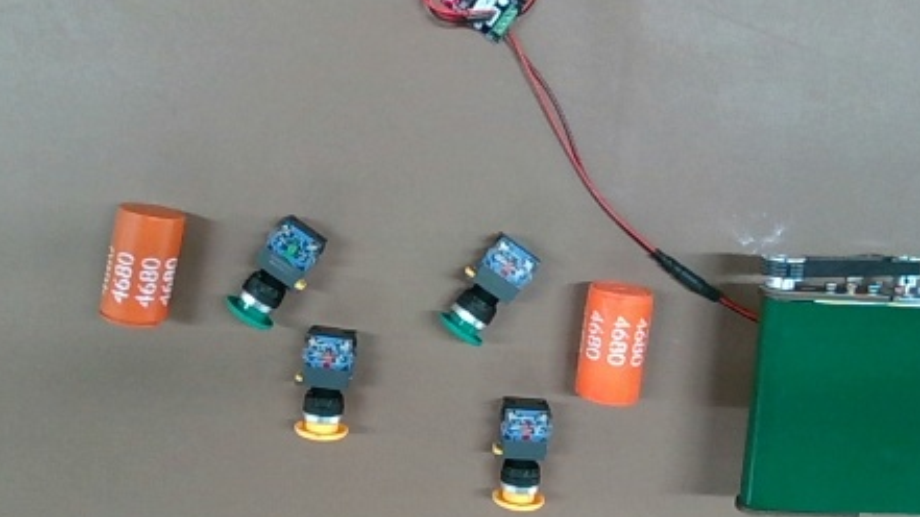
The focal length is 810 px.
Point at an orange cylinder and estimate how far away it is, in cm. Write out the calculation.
Location: (149, 230)
Edge pixels: (129, 326), (153, 205)
Size in pixels = sqrt((153 - 129)^2 + (326 - 205)^2) = 123 px
True size ≈ 8.5 cm
Depth = focal length * true size / size in pixels = 810 * 8.5 / 123 = 56.0 cm
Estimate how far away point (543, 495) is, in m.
0.626
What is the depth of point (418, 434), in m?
0.618
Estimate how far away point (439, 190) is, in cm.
58.6
